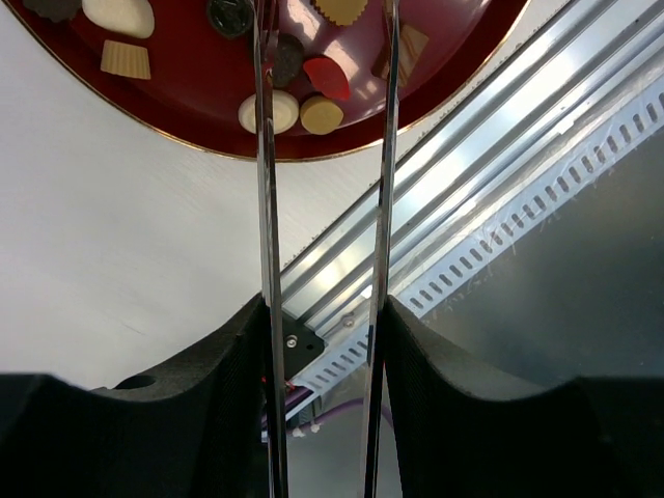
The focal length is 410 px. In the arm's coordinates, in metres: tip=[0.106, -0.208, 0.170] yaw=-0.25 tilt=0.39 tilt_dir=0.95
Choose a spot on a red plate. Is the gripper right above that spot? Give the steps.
Red plate: pixel (199, 85)
Where the gripper would land: (292, 165)
Offset right in the picture ≈ -0.054 m
Offset up in the picture ≈ 0.055 m
Picture right, in the arm's axes = (cos(yaw), sin(yaw)) = (cos(-0.25), sin(-0.25)) = (0.969, -0.247)
Picture up, in the arm's axes = (-sin(yaw), cos(yaw)) = (0.247, 0.969)
Move = offset right × picture right + offset up × picture up = -0.054 × (0.969, -0.247) + 0.055 × (0.247, 0.969) = (-0.039, 0.067) m
Goal = tip + move = (0.106, -0.208) + (-0.039, 0.067) = (0.067, -0.141) m
Distance to move = √((-0.039)² + 0.067²) = 0.078 m
Lined up (within 0.02 m)? 0.078 ≥ 0.02, so no
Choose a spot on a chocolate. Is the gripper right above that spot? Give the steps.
Chocolate: pixel (413, 42)
Where the gripper would land: (292, 165)
Offset right in the picture ≈ 0.073 m
Offset up in the picture ≈ 0.078 m
Picture right, in the arm's axes = (cos(yaw), sin(yaw)) = (cos(-0.25), sin(-0.25)) = (0.969, -0.247)
Picture up, in the arm's axes = (-sin(yaw), cos(yaw)) = (0.247, 0.969)
Move = offset right × picture right + offset up × picture up = 0.073 × (0.969, -0.247) + 0.078 × (0.247, 0.969) = (0.090, 0.058) m
Goal = tip + move = (0.106, -0.208) + (0.090, 0.058) = (0.196, -0.150) m
Distance to move = √(0.090² + 0.058²) = 0.107 m
Lined up (within 0.02 m)? 0.107 ≥ 0.02, so no
